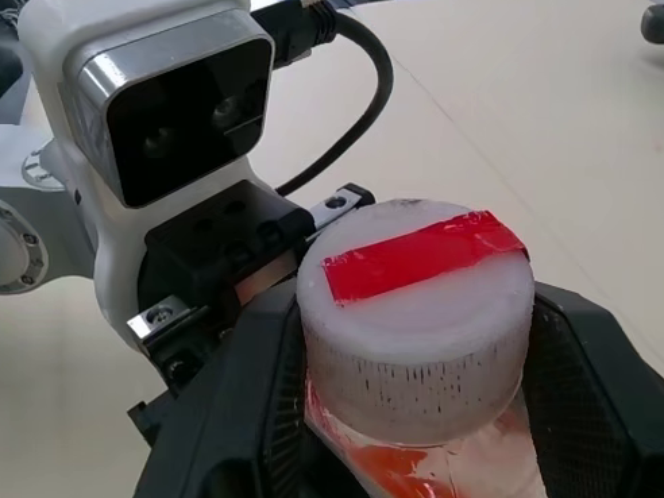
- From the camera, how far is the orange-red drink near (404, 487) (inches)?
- Approx. 4.1in.
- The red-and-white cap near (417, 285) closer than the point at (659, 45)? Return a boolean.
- True
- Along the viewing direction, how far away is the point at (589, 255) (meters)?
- Approx. 0.355m.
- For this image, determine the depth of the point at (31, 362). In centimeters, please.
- Approx. 30.1cm.
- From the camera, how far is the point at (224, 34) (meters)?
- Approx. 0.110m.
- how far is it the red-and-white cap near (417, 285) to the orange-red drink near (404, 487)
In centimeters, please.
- Approx. 4.7cm.
